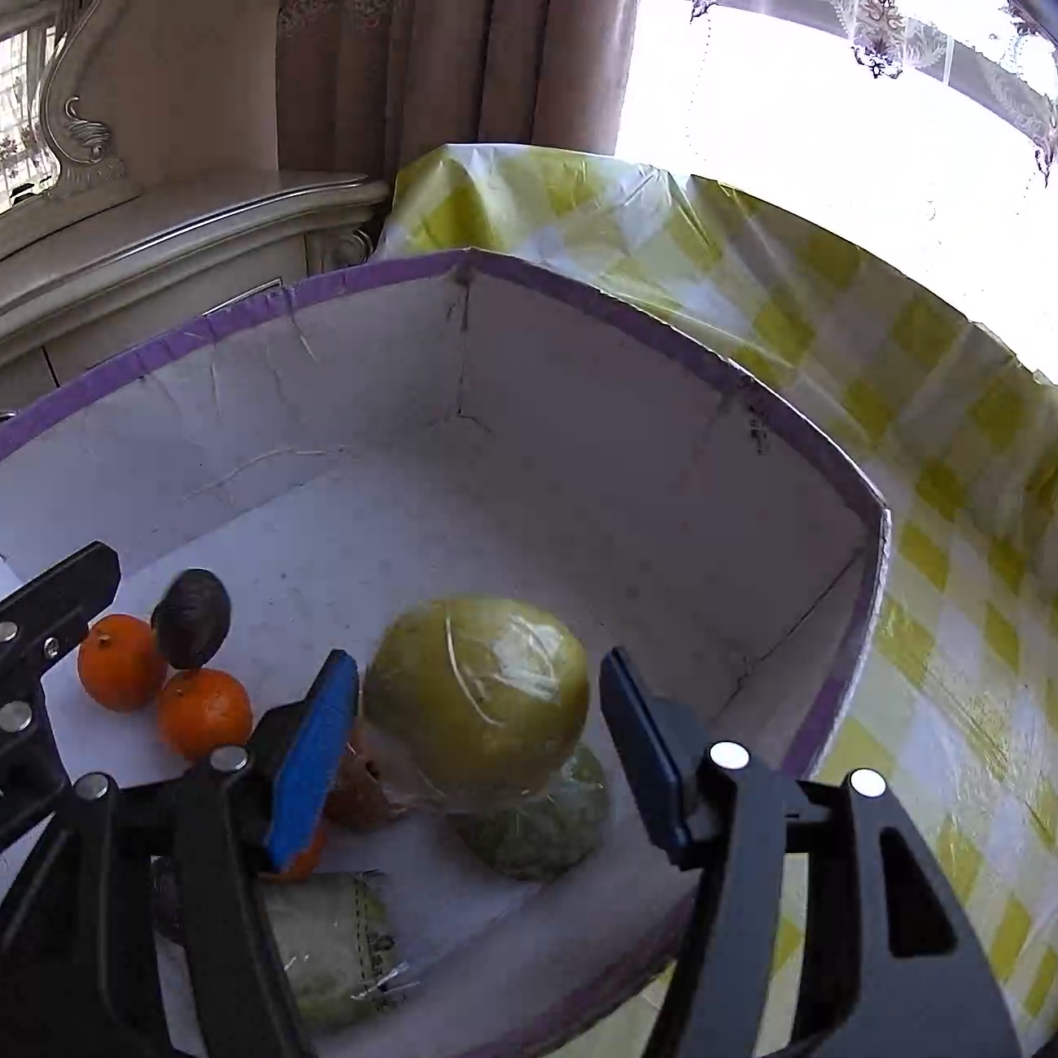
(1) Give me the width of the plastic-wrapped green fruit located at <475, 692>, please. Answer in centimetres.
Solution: 5.1 centimetres wide.
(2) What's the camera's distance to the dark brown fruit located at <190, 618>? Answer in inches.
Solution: I'd say 6.0 inches.
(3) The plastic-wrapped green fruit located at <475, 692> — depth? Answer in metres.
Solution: It's about 0.099 metres away.
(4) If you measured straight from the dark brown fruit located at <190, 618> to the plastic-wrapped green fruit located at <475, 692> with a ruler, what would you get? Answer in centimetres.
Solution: ~11.4 centimetres
